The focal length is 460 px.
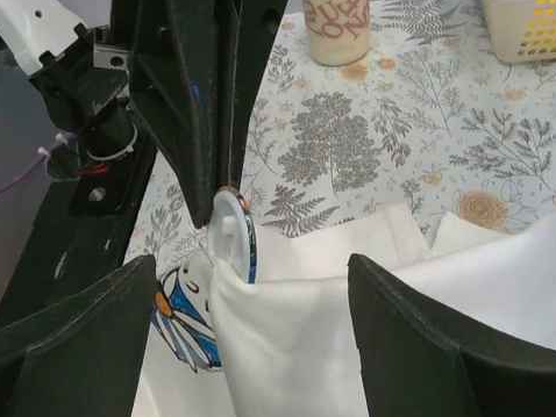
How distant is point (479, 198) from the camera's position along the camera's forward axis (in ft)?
1.368

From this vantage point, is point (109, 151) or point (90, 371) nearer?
point (90, 371)

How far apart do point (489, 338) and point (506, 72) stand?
508mm

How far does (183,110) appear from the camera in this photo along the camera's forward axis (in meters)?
0.179

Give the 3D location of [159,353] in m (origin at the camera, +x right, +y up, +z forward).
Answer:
(-0.098, -0.121, 0.375)

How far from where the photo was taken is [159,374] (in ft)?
1.201

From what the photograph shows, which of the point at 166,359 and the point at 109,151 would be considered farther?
the point at 109,151

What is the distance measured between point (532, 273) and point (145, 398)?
30.3 centimetres

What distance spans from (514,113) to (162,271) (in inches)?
15.17

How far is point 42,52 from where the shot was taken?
1.347ft

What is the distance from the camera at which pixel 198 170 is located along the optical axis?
0.556 ft

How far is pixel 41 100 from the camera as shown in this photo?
662mm

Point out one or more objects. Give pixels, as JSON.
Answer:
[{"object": "shirt", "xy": [301, 352]}]

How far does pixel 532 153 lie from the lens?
0.437 m

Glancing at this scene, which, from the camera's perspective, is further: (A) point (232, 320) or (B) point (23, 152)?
(B) point (23, 152)

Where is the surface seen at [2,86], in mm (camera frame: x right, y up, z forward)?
(-445, 198, 710)

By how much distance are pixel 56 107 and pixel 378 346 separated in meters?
0.442

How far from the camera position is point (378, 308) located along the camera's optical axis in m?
0.114
